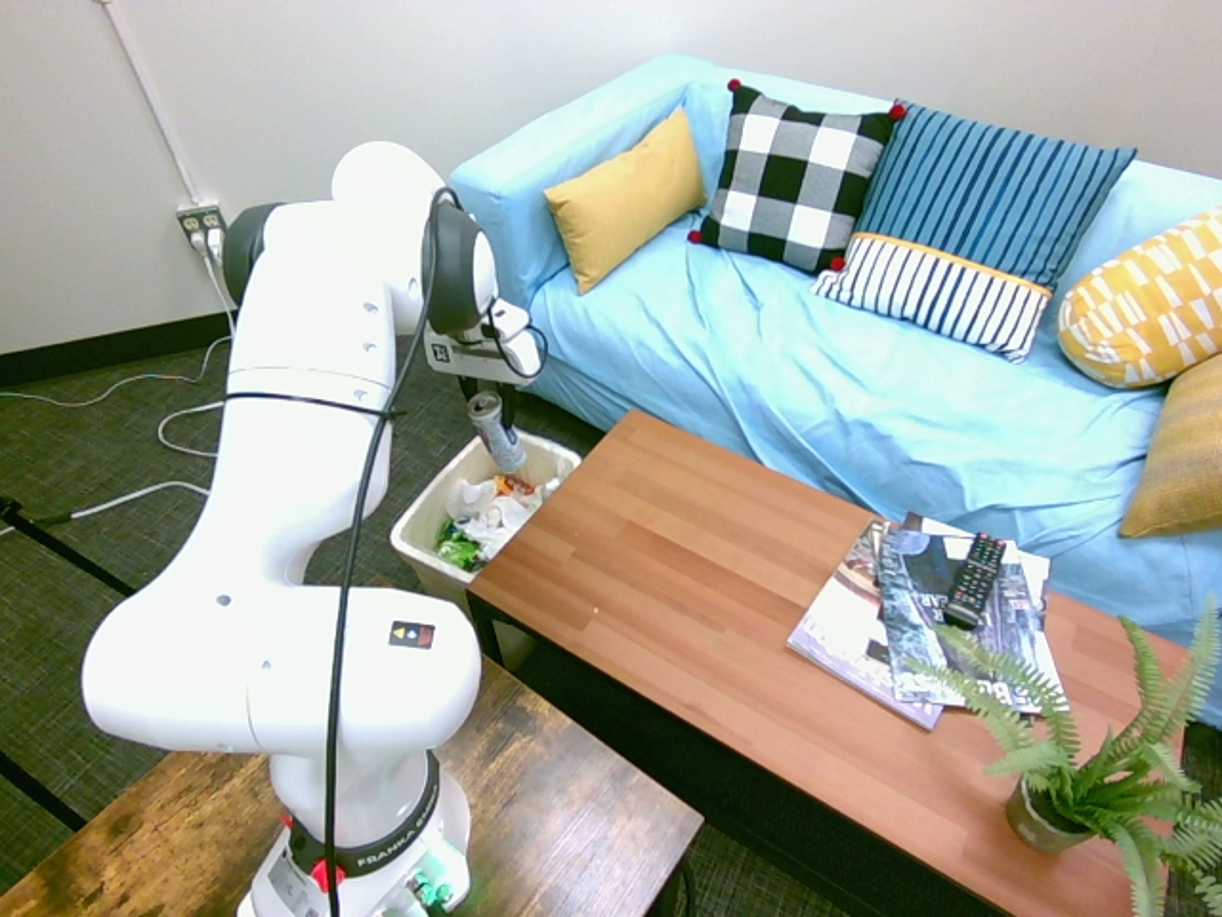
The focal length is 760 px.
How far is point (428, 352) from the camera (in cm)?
121.0
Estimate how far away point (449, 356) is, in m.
1.19
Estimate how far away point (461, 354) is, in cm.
117.7
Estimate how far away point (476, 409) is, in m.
1.25
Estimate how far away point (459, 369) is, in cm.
119.8
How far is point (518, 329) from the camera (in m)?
1.11
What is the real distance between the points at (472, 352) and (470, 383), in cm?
6.5
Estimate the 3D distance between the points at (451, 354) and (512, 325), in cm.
13.8
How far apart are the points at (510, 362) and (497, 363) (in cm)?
2.7
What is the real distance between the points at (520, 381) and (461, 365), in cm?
11.1
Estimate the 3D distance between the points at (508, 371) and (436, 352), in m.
0.14
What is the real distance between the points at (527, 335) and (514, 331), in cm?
3.3
